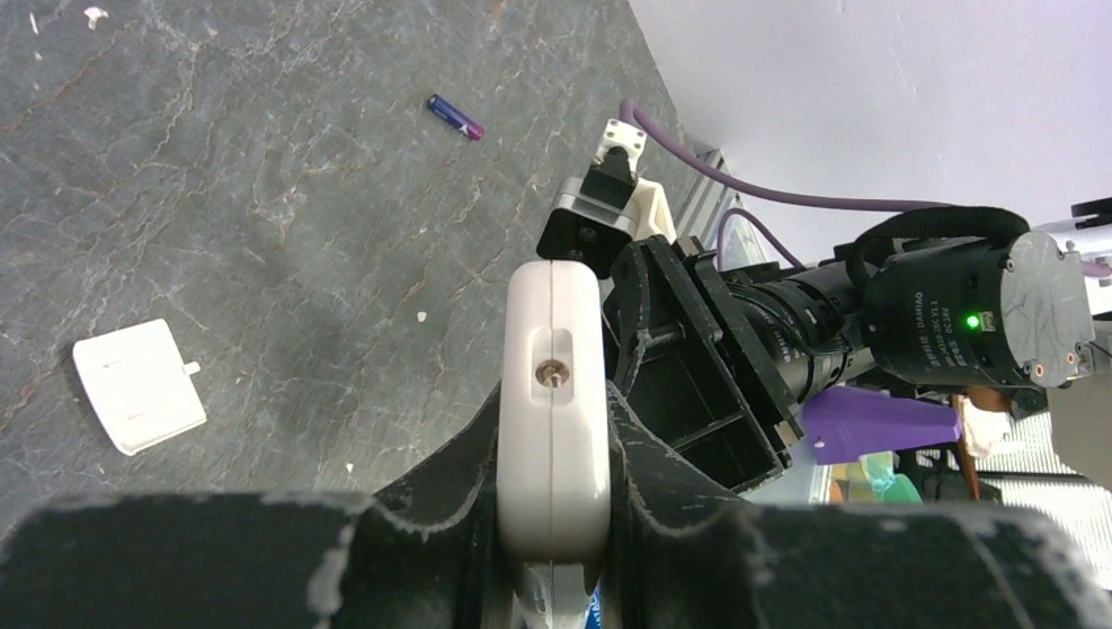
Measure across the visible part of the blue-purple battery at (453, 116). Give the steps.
Physical size ≈ 4.3 cm
Edges: (431, 98), (480, 138)
Apparent size = √((480 − 431)² + (138 − 98)²) = 63 px
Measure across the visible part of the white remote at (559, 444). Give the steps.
Physical size ≈ 1.6 cm
Edges: (498, 444), (607, 444)
Apparent size = 607 − 498 = 109 px
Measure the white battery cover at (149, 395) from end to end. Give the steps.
Physical size ≈ 4.9 cm
Edges: (119, 329), (169, 438)
Apparent size = √((169 − 119)² + (438 − 329)²) = 120 px
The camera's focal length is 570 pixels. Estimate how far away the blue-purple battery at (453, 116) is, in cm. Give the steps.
Distance from the camera = focal length × physical size ÷ apparent size = 570 × 4.3 ÷ 63 = 38.9 cm
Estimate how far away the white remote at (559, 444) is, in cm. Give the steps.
Distance from the camera = focal length × physical size ÷ apparent size = 570 × 1.6 ÷ 109 = 8.4 cm
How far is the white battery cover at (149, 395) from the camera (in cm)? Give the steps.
Distance from the camera = focal length × physical size ÷ apparent size = 570 × 4.9 ÷ 120 = 23.3 cm
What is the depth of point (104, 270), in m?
0.23
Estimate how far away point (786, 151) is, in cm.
72.6
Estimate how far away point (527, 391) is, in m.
0.09
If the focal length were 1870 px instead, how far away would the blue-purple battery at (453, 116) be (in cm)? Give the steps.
Distance from the camera = focal length × physical size ÷ apparent size = 1870 × 4.3 ÷ 63 = 127.6 cm
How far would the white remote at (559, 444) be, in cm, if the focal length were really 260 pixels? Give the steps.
Distance from the camera = focal length × physical size ÷ apparent size = 260 × 1.6 ÷ 109 = 3.8 cm
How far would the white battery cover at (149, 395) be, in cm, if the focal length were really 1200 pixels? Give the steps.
Distance from the camera = focal length × physical size ÷ apparent size = 1200 × 4.9 ÷ 120 = 49.0 cm
